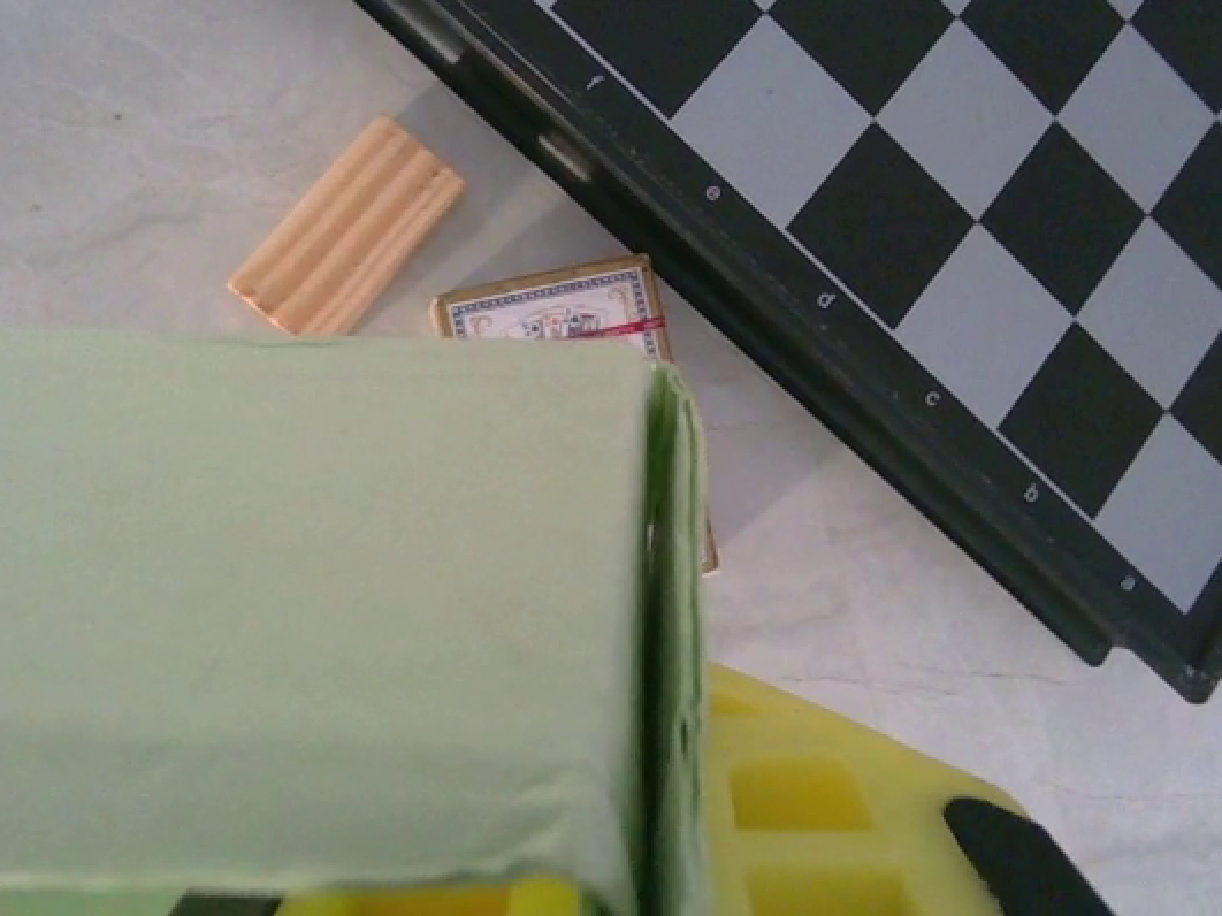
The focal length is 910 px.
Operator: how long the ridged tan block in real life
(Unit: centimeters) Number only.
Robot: 6.0
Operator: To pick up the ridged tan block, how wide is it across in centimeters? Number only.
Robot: 3.0
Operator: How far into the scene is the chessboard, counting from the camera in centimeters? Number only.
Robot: 23.8
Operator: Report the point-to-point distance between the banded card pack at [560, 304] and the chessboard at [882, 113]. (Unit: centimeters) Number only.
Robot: 9.9
